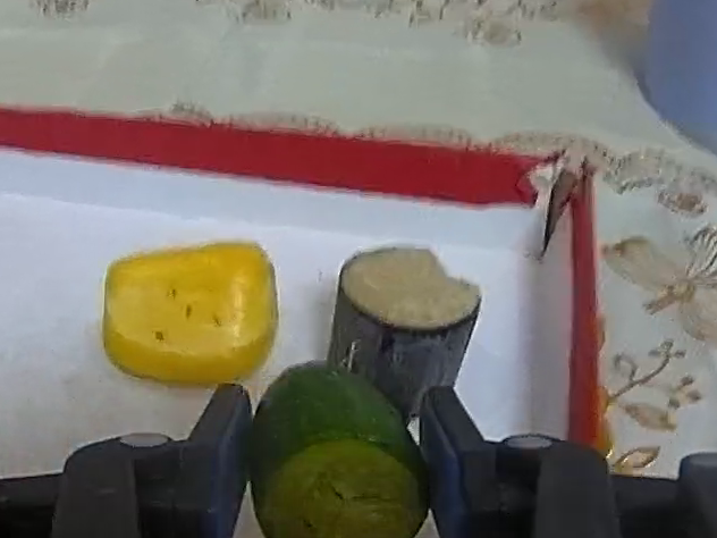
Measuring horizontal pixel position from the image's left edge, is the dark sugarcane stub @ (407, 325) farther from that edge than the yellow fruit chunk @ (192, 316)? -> yes
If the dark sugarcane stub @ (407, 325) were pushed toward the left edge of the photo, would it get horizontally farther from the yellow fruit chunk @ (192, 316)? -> no
